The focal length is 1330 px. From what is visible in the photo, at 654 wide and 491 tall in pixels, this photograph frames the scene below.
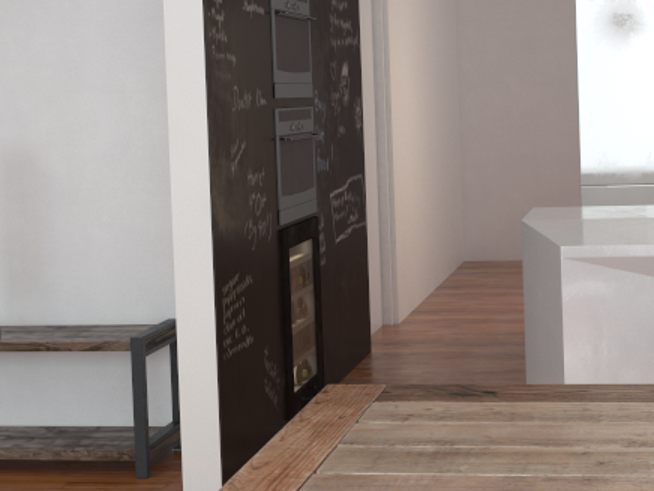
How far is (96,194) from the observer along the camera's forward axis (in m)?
5.21

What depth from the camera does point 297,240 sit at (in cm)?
553

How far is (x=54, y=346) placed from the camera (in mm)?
4944

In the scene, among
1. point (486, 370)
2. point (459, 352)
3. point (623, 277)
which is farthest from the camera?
point (459, 352)

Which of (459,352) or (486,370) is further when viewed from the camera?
(459,352)

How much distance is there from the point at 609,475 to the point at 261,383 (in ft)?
10.2

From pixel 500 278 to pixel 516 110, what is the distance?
156cm

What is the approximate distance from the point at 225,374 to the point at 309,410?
2103 millimetres

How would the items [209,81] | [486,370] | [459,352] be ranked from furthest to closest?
[459,352] → [486,370] → [209,81]

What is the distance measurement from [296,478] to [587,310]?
193 centimetres

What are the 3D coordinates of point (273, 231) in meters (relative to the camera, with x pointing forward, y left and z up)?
(5.25, 0.21, 0.06)

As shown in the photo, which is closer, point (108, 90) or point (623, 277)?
point (623, 277)

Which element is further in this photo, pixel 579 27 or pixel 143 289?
pixel 579 27

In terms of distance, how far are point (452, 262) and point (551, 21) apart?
80.3 inches

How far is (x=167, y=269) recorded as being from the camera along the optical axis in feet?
17.0

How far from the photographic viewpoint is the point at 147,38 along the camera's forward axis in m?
5.09

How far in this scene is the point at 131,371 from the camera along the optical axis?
526 cm

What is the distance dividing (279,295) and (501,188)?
5354mm

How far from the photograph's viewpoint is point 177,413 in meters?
5.24

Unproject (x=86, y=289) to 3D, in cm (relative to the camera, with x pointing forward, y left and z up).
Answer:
(527, 92, -16)

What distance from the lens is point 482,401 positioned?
2.58 m

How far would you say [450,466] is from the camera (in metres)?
2.16

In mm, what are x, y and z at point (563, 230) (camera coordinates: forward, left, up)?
(4137, -741, 46)
